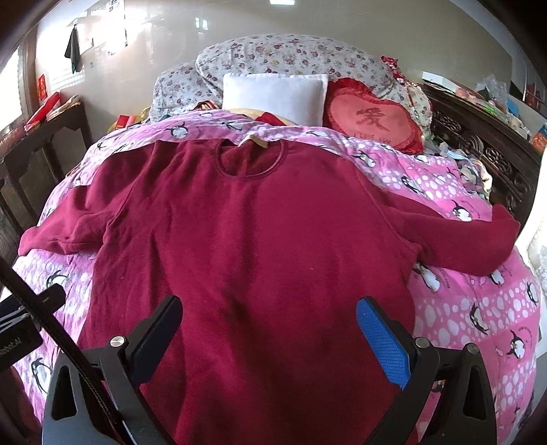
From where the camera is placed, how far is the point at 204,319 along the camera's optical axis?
16.9 cm

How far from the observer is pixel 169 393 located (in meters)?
0.12

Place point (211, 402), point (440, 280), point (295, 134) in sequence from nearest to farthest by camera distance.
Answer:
point (211, 402), point (440, 280), point (295, 134)

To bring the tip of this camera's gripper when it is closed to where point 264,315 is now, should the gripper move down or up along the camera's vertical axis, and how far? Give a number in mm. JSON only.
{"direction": "down", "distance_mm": 32}

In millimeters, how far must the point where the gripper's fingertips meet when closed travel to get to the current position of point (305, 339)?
65

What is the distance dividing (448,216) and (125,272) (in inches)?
19.32

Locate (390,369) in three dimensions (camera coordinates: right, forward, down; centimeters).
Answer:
(5.2, 6.5, 5.7)

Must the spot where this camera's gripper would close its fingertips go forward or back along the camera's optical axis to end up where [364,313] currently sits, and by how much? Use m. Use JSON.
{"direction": "back", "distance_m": 0.030}

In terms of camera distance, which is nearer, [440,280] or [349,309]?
[349,309]

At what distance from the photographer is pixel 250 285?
189mm

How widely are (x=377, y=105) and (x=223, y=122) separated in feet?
2.04

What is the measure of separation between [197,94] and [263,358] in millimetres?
950

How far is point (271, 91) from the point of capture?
622 mm

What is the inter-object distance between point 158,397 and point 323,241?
217 millimetres

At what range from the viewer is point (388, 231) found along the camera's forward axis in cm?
19.3

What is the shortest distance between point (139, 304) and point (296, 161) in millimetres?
261

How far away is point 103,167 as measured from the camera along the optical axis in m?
0.23

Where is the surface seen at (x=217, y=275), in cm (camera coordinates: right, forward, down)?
(-5.0, 19.6, 3.7)

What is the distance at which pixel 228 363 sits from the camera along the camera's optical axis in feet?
0.47

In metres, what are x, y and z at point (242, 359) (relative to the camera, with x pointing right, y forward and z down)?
(-0.021, 0.145, 0.098)

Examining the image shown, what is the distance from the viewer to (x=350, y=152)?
1.234 ft

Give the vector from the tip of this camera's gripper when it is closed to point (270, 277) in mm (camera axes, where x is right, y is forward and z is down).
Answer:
(-1, 63, 2)

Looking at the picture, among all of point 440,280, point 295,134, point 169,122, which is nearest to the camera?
point 440,280

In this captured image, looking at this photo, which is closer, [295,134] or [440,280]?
[440,280]

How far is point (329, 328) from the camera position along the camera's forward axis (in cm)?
16.3

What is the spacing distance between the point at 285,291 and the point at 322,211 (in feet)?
0.32

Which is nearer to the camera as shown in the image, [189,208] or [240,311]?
[240,311]
